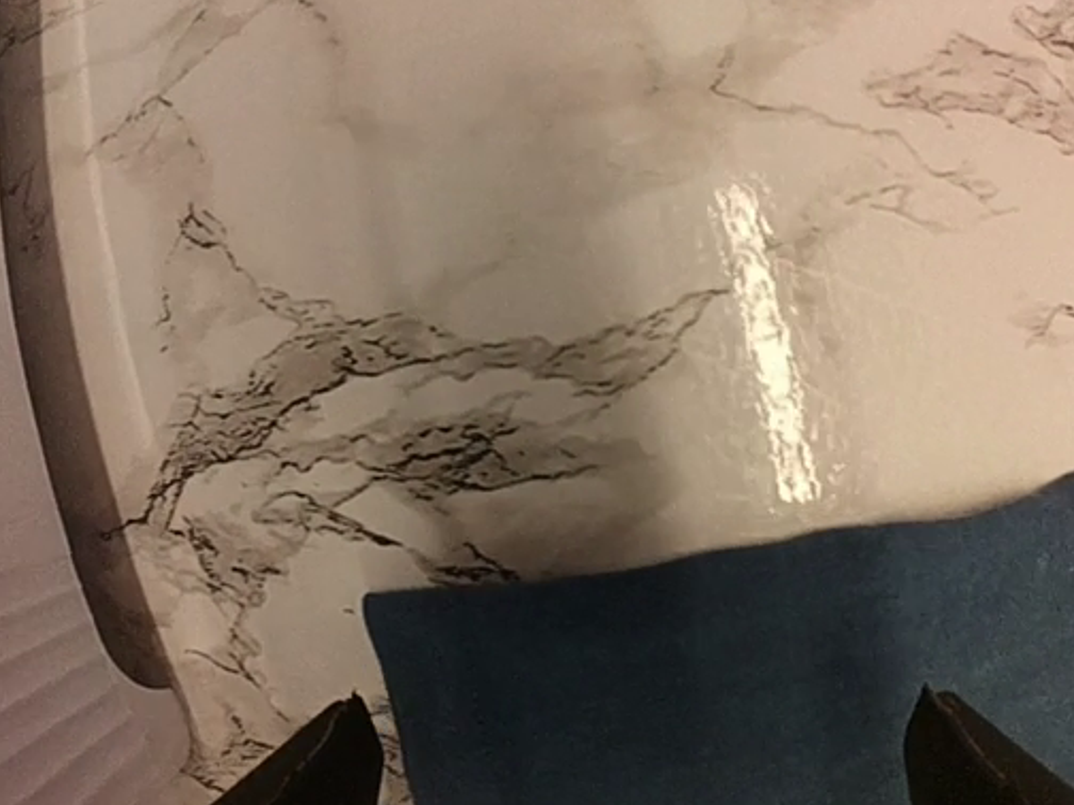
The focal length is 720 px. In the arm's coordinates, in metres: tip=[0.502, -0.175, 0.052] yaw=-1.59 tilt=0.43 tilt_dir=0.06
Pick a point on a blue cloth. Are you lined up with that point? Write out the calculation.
Blue cloth: at (695, 710)
Going straight down, the gripper lands at: (650, 639)
Error right in the image ≈ 0.009 m
Error up in the image ≈ -0.017 m
Image right, in the arm's axes = (cos(yaw), sin(yaw)) = (cos(-1.59), sin(-1.59)) = (-0.019, -1.000)
Image up, in the arm's axes = (-sin(yaw), cos(yaw)) = (1.000, -0.019)
Move = error right × image right + error up × image up = 0.009 × (-0.019, -1.000) + (-0.017) × (1.000, -0.019) = (-0.017, -0.009) m
Goal = tip + move = (0.502, -0.175) + (-0.017, -0.009) = (0.485, -0.184) m
Length of the move = √((-0.017)² + (-0.009)²) = 0.019 m
Lined up (within 0.02 m)? 0.019 < 0.02, so yes
